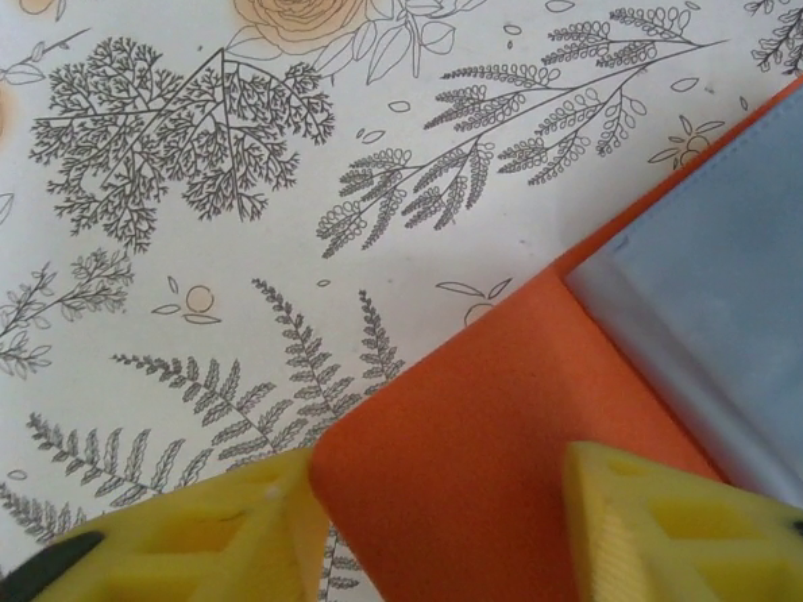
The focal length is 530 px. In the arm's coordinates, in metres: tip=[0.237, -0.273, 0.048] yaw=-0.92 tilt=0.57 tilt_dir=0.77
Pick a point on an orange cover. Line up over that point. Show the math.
Orange cover: pixel (473, 454)
Going straight down, the gripper lands at: (447, 467)
Error right in the image ≈ 0.005 m
Error up in the image ≈ 0.002 m
Image right, in the arm's axes = (cos(yaw), sin(yaw)) = (cos(-0.92), sin(-0.92)) = (0.606, -0.796)
Image up, in the arm's axes = (-sin(yaw), cos(yaw)) = (0.796, 0.606)
Move = error right · image right + error up · image up = 0.005 · (0.606, -0.796) + 0.002 · (0.796, 0.606) = (0.005, -0.003) m
Target = tip + move = (0.237, -0.273) + (0.005, -0.003) = (0.242, -0.276) m
Length of the move = √(0.005² + (-0.003)²) = 0.006 m
Lined up to begin with (within 0.02 m)? 0.006 < 0.02, so yes
